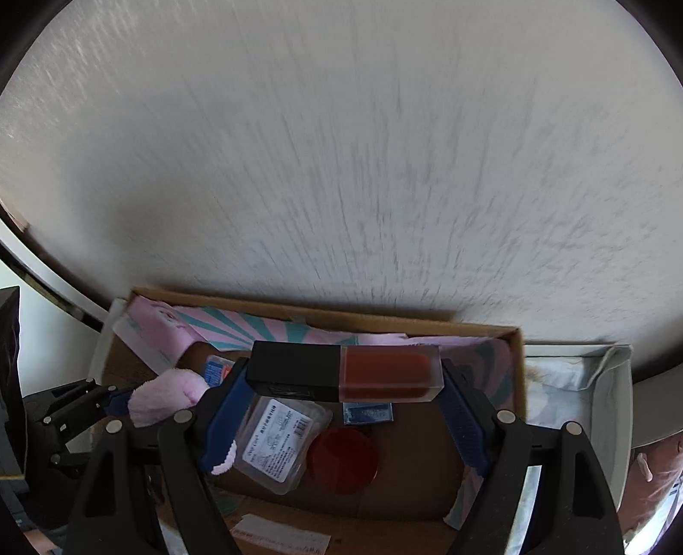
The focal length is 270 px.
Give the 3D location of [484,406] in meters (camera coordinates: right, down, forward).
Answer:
(0.049, 0.044, 0.073)

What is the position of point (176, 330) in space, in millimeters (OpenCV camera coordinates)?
(-153, 48, 207)

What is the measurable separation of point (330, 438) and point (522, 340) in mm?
132

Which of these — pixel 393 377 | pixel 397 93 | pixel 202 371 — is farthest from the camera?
pixel 202 371

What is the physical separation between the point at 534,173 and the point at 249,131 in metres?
0.089

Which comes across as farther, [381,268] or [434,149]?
[381,268]

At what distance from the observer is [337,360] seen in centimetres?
9.5

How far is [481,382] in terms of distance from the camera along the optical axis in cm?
14.4

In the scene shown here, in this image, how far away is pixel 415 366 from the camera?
0.091m

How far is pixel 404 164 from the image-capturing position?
0.238 ft

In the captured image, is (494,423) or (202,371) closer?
(494,423)

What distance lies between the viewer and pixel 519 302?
12.4 centimetres

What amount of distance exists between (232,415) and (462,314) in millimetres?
131

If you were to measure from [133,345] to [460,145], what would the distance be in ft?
0.893

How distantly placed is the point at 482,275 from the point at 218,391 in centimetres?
12.2

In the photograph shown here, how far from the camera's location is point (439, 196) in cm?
8.0

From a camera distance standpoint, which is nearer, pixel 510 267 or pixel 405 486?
pixel 510 267

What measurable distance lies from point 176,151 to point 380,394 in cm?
11.6

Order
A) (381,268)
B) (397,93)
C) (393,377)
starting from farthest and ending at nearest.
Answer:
1. (381,268)
2. (393,377)
3. (397,93)

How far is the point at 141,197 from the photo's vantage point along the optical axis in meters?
0.096

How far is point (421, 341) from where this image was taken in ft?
0.456

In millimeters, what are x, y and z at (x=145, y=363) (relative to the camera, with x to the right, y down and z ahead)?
(-191, 81, 194)

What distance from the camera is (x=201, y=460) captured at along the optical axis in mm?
54
